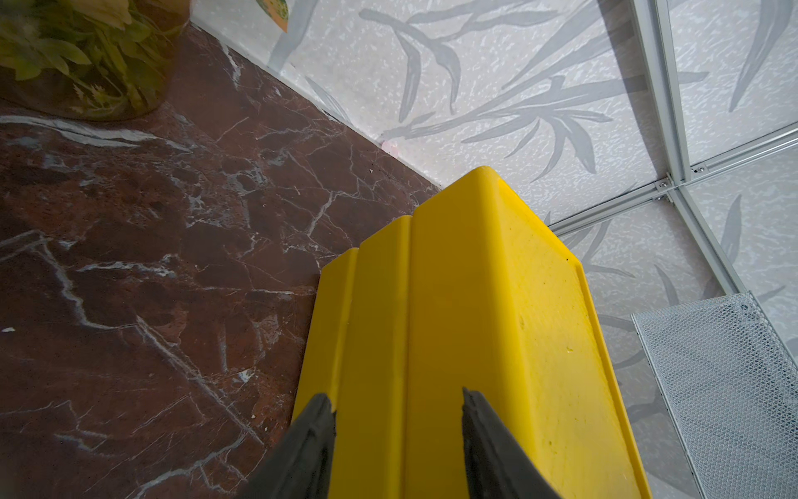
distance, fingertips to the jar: 11.9 inches
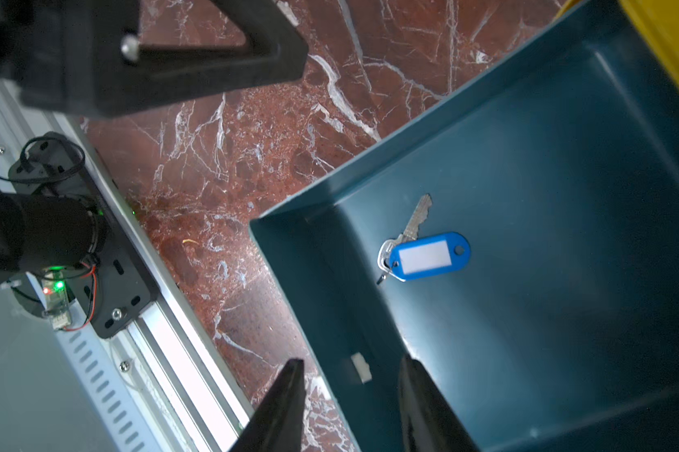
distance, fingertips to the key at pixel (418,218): 3.9 inches
